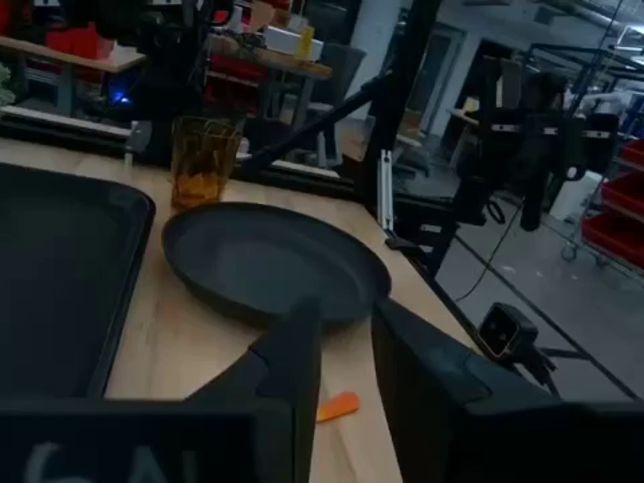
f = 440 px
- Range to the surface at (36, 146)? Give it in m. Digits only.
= 0.639
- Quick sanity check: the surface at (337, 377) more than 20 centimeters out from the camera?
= Yep
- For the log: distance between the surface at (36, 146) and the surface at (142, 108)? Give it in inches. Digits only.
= 6.5
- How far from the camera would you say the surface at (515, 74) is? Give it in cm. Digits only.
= 73.3
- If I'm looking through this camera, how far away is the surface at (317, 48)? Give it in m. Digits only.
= 2.287
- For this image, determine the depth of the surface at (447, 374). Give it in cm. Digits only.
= 6.7
